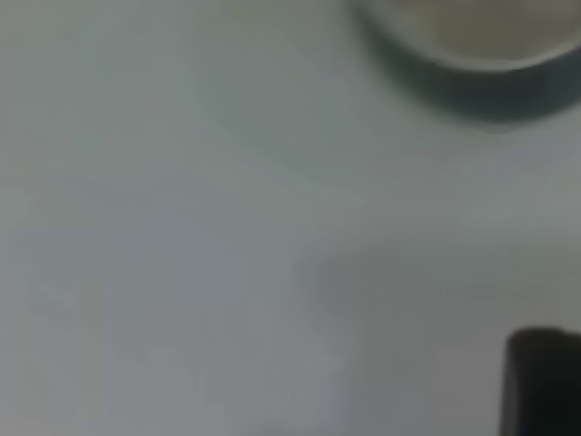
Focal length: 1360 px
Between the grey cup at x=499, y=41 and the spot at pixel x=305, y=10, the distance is 6.1 centimetres.
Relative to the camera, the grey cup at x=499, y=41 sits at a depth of 39.8 centimetres.
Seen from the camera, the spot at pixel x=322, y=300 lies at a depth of 41.0 centimetres.
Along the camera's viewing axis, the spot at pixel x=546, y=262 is 39.8 centimetres out.
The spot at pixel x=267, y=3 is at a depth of 41.9 centimetres.
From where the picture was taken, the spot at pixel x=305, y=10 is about 41.7 centimetres away.
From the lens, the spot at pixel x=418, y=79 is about 40.8 centimetres away.
